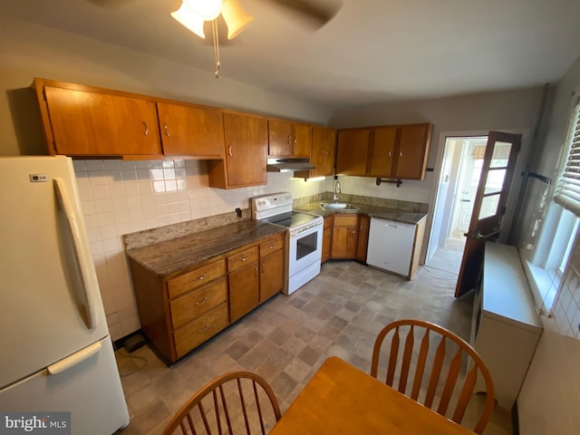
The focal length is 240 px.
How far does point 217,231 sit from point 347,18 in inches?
82.1

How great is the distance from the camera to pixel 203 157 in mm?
2096

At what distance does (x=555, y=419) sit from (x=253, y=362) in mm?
1821

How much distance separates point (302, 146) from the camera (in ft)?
10.5

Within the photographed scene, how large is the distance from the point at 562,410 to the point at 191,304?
221 cm

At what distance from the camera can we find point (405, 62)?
6.51 feet

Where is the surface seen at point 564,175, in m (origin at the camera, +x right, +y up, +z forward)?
(2.10, 0.32, 1.81)

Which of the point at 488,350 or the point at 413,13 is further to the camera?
the point at 488,350

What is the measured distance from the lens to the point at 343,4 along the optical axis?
121 cm

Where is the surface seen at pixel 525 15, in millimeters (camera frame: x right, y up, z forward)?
(1285, 1102, 1285)

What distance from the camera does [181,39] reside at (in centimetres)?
165

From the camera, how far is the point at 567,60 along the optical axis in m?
1.85

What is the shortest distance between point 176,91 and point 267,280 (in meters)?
2.08

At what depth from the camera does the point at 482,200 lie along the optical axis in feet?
8.23

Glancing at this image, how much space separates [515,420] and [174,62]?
150 inches

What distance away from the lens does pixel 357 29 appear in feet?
4.78

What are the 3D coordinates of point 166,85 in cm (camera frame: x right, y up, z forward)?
(-108, 115, 205)

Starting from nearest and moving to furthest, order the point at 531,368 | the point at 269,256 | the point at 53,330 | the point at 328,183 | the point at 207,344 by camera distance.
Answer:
the point at 53,330, the point at 531,368, the point at 207,344, the point at 269,256, the point at 328,183

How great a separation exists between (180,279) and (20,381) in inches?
34.1

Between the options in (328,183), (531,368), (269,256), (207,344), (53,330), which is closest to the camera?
(53,330)

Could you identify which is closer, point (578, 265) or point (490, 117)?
point (578, 265)

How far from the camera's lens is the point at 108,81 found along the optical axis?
1.75m

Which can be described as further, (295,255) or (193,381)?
(295,255)
